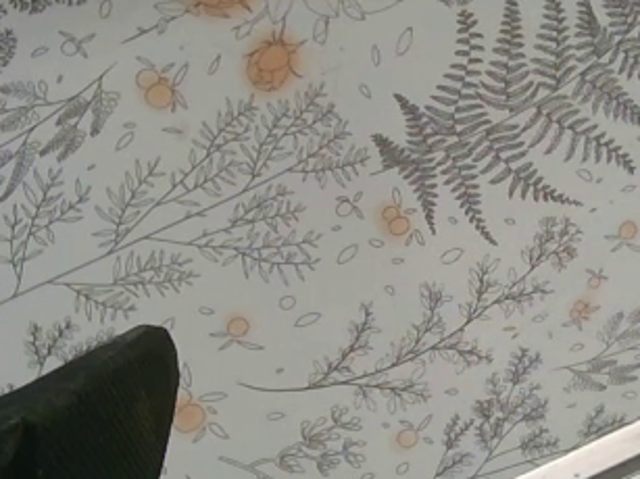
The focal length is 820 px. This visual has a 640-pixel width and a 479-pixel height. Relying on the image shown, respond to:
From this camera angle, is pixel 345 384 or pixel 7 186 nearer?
pixel 7 186

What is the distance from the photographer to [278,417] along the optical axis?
351mm

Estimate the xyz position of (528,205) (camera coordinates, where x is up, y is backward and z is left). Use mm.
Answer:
(15, -352, -92)

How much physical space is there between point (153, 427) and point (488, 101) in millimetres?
246

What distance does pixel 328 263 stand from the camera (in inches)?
13.58

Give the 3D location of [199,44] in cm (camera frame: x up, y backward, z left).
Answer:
(7.7, -32.9, 4.7)

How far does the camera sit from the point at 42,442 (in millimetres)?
98

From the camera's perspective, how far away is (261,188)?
0.338 meters

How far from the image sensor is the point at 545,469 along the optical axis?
0.368 meters

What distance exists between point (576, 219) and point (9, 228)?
0.235 metres

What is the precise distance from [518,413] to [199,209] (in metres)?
0.167

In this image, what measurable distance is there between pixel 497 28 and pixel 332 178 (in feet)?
0.312

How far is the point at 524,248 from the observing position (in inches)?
13.94

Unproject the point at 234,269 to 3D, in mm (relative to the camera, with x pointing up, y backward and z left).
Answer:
(-12, -341, 34)

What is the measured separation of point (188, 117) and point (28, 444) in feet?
0.814

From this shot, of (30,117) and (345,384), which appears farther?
(345,384)

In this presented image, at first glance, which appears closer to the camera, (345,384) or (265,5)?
(265,5)

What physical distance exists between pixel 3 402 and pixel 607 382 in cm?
31.5

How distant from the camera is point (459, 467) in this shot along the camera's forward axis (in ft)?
1.190

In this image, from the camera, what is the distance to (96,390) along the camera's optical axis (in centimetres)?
11.5

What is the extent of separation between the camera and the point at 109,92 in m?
0.327
